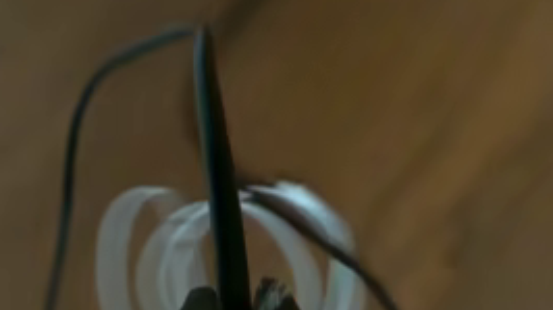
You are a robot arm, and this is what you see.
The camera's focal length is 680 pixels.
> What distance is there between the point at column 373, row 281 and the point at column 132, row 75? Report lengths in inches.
About 7.4 in, straight-line.
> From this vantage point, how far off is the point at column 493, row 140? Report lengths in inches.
About 14.5 in from the camera.
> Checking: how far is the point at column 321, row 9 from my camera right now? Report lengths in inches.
Close to 15.9 in.
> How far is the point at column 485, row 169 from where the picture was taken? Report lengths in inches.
I'd estimate 14.3 in.
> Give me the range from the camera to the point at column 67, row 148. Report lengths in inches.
Estimated at 15.9 in.
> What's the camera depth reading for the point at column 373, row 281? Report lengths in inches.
It's roughly 14.0 in from the lens.
